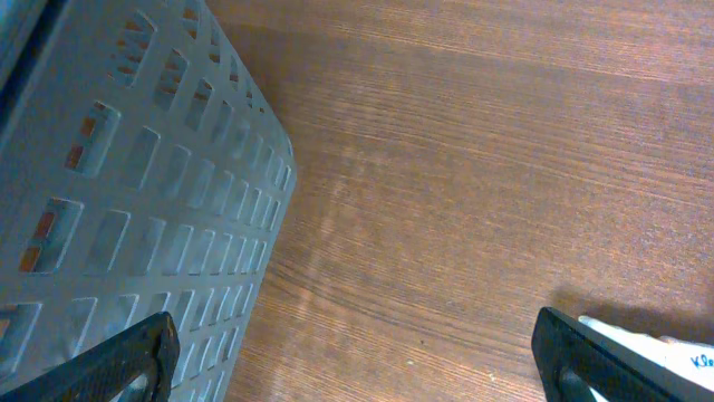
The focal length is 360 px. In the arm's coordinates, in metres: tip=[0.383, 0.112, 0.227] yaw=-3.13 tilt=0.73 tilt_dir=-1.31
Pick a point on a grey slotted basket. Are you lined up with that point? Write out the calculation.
Grey slotted basket: pixel (147, 162)
Spot straight below the gripper: (415, 305)
Error right in the picture ≈ -0.099 m
Error up in the picture ≈ 0.064 m
Picture right, in the arm's axes = (cos(yaw), sin(yaw)) = (cos(-3.13), sin(-3.13)) = (-1.000, -0.012)
Picture up, in the arm's axes = (-sin(yaw), cos(yaw)) = (0.012, -1.000)
Move = error right * picture right + error up * picture up = -0.099 * (-1.000, -0.012) + 0.064 * (0.012, -1.000) = (0.100, -0.063) m
New position = tip + move = (0.383, 0.112) + (0.100, -0.063) = (0.483, 0.049) m
Distance to move = sqrt(0.100^2 + (-0.063)^2) = 0.118 m
Lined up (within 0.02 m)? 0.118 >= 0.02, so no
